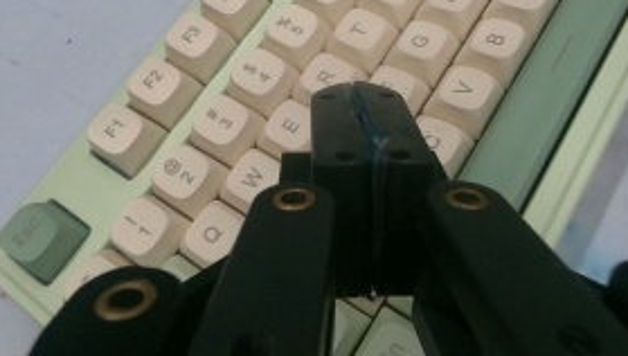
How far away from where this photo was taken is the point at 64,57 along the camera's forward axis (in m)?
0.223

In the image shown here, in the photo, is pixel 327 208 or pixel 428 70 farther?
pixel 428 70

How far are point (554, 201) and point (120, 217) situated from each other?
0.385 ft

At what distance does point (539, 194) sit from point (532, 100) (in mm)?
26

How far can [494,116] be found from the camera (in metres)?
0.135

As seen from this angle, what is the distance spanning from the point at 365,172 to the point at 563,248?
0.285ft

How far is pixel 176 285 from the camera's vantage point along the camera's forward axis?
66 millimetres

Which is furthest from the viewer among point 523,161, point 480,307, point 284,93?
point 284,93

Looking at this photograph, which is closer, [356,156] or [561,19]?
[356,156]

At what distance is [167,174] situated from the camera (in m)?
0.140

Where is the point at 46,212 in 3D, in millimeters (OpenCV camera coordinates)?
(-77, 10, 142)

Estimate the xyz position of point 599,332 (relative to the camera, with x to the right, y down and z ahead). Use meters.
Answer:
(0.031, 0.017, 0.053)

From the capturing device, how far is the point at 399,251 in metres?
0.087

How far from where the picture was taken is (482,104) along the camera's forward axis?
0.432ft

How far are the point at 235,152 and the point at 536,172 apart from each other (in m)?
0.084

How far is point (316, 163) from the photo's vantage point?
85 millimetres

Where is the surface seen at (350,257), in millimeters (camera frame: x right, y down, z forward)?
(7, 14, 88)

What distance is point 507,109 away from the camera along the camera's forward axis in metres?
0.132

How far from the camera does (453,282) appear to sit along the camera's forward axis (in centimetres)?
7.0

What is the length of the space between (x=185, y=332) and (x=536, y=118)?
0.106 metres

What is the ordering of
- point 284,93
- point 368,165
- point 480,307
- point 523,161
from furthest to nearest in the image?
point 284,93, point 523,161, point 368,165, point 480,307

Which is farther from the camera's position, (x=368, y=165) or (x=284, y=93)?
(x=284, y=93)

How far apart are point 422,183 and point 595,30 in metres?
0.089
